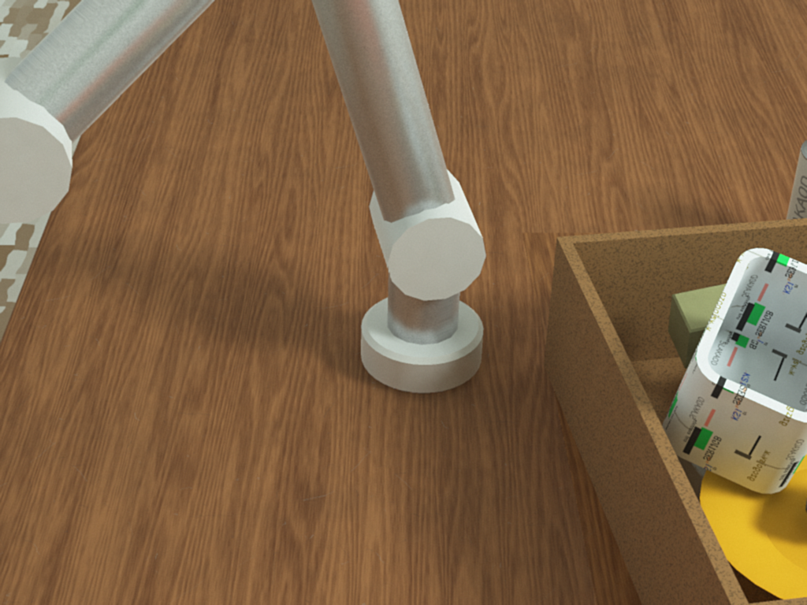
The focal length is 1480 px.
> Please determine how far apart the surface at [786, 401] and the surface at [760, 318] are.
I get 59mm.
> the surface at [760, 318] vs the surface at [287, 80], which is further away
The surface at [287, 80] is the farther one.
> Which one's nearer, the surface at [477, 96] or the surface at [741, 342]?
The nearer one is the surface at [741, 342].
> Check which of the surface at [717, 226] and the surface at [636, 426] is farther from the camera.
The farther one is the surface at [717, 226].
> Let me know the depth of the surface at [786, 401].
1004mm from the camera.
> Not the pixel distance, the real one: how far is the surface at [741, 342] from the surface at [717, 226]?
About 119mm.
